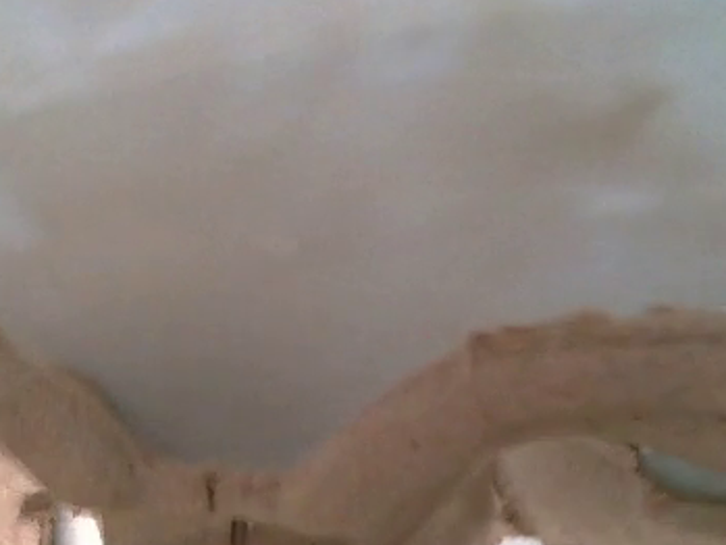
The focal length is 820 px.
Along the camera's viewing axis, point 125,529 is 111 millimeters out.
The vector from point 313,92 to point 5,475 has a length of 69 millimeters.
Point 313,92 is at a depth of 107 millimeters.
